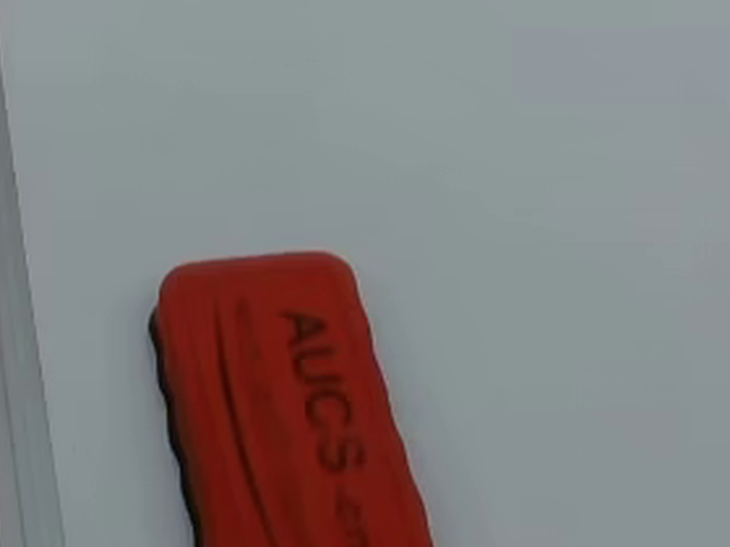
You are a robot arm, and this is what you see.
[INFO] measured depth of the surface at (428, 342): 0.452 m
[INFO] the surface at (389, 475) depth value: 0.404 m
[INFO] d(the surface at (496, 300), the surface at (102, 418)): 0.123 m
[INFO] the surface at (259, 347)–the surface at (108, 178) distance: 0.078 m
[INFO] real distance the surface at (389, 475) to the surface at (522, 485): 0.047 m
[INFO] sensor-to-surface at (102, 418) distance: 0.413 m
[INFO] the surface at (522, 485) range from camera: 0.434 m
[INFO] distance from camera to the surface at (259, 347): 0.416 m
